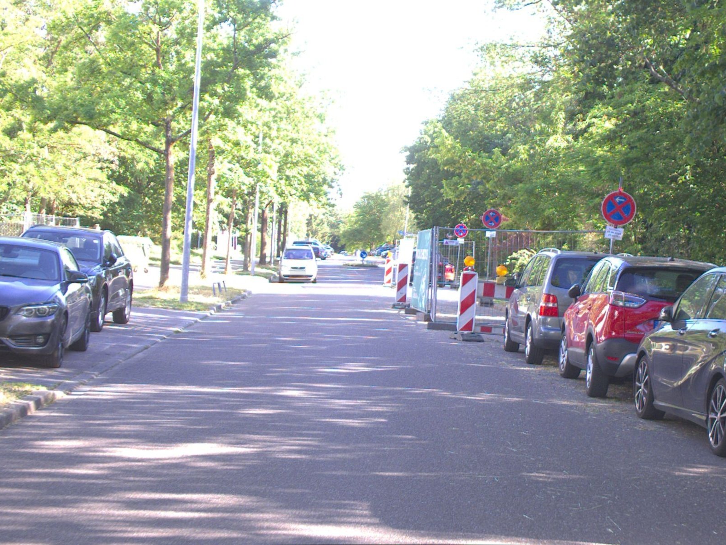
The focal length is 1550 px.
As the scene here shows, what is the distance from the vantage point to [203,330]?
27.3 meters

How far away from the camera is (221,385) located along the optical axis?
55.6 ft

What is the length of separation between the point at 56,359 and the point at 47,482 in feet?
24.8

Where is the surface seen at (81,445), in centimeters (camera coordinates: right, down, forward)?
(-213, 130, 1183)

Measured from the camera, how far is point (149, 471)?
417 inches

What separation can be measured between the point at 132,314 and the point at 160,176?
4947 centimetres

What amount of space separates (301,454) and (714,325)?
4.05 meters

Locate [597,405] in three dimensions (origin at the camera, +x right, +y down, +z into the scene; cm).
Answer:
(245, 138, 1623)

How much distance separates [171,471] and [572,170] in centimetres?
2557

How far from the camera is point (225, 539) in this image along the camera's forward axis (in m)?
8.29

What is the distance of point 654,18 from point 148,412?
1518 centimetres

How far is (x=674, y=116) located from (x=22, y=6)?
36.1m

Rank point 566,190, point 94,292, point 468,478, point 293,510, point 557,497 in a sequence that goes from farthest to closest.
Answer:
1. point 566,190
2. point 94,292
3. point 468,478
4. point 557,497
5. point 293,510

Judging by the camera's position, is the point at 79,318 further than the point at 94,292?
No

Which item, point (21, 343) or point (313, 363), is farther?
point (313, 363)

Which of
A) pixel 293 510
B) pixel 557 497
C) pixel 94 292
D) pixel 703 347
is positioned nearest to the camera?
pixel 293 510

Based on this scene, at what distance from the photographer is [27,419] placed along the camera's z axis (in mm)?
13005

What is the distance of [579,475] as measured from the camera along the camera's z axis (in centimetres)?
1090

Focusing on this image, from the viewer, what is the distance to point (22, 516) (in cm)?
872

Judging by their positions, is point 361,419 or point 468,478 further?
point 361,419

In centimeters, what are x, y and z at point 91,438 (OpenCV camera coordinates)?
(-214, 130, 1231)

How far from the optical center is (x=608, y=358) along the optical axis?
16.8 m

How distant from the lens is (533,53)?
4520cm
